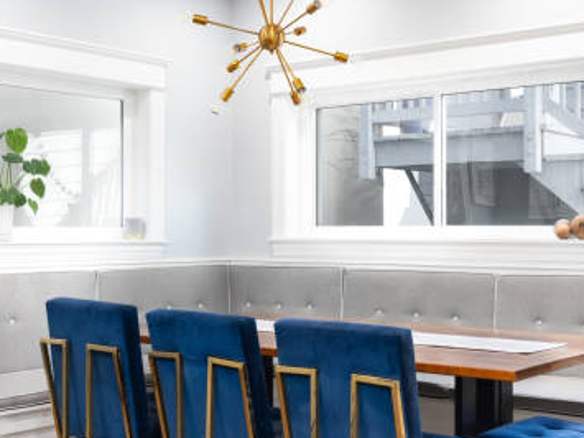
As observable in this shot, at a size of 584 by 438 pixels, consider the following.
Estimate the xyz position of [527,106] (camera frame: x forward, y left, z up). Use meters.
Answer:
(4.31, -1.12, 0.54)

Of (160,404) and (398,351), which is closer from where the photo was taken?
(398,351)

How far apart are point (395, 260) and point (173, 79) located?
5.17ft

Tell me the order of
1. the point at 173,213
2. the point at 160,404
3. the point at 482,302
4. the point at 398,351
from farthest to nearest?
the point at 173,213 > the point at 482,302 > the point at 160,404 > the point at 398,351

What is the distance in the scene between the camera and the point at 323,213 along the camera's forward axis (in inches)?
201

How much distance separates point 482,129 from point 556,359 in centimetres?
198

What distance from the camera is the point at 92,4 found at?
15.1ft

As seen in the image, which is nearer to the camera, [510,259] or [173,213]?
[510,259]

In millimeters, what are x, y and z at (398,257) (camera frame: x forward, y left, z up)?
(4589, -540, -195)

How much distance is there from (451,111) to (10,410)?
8.24 ft

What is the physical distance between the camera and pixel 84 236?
4.69 metres

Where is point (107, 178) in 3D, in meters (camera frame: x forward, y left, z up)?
(4.88, 0.98, 0.21)

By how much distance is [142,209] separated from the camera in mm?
4931

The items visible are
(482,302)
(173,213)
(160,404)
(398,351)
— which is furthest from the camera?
(173,213)

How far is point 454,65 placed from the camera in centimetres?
440

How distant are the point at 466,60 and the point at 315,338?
236 centimetres

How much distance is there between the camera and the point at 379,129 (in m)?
4.90

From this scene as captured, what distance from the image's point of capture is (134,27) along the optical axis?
4803mm

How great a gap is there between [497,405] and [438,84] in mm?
2032

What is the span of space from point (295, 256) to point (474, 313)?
1.22 meters

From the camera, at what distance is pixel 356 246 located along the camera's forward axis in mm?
4748

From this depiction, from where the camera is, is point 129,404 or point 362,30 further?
point 362,30

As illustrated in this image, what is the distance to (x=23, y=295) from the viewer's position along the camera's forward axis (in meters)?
4.08
